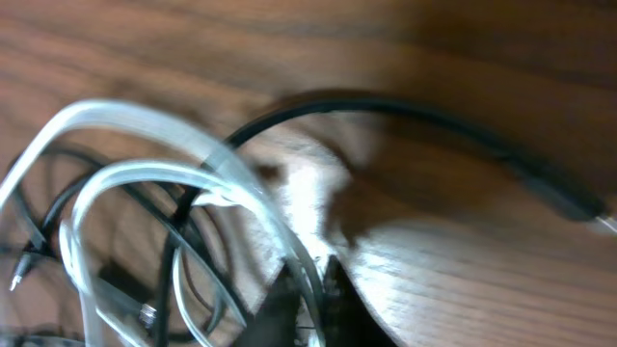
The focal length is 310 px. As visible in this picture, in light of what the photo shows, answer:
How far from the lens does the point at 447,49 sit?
0.266 feet

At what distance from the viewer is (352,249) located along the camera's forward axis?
0.108m

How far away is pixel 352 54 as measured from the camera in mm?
88

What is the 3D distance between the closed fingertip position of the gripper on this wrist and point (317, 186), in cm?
3.2

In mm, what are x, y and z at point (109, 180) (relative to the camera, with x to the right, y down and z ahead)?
(-84, 4, 132)

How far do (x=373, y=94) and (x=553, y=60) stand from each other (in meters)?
0.044

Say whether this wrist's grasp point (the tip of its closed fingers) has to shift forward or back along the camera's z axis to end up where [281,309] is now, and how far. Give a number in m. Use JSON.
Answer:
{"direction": "back", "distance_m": 0.032}

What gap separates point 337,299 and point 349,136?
0.049 m

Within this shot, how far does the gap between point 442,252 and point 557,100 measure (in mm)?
52

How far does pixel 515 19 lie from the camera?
0.075m

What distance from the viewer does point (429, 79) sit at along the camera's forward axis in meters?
0.085

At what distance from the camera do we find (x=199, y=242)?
0.420 feet

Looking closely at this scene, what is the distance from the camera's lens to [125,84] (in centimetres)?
11.5

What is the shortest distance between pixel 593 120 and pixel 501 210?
3.1 centimetres

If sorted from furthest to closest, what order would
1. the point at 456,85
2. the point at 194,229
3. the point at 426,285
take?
the point at 194,229
the point at 426,285
the point at 456,85

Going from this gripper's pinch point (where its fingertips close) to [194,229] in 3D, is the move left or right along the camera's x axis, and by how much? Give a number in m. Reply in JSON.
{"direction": "left", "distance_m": 0.045}

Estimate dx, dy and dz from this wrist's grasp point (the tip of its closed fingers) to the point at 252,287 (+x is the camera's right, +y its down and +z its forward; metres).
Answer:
(-0.022, 0.012, 0.032)

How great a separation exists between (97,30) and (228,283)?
10.8 centimetres

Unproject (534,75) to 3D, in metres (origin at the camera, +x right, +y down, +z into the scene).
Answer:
(0.057, -0.024, 0.077)

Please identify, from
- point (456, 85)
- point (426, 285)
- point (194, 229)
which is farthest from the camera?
point (194, 229)

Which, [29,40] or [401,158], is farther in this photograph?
[29,40]

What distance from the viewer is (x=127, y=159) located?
0.413ft

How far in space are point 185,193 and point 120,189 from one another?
3.4 cm

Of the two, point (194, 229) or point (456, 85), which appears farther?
point (194, 229)

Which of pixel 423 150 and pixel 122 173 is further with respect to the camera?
pixel 122 173

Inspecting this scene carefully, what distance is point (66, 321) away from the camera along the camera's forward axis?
0.180 meters

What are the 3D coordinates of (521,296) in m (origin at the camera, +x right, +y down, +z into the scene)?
(0.066, 0.038, 0.095)
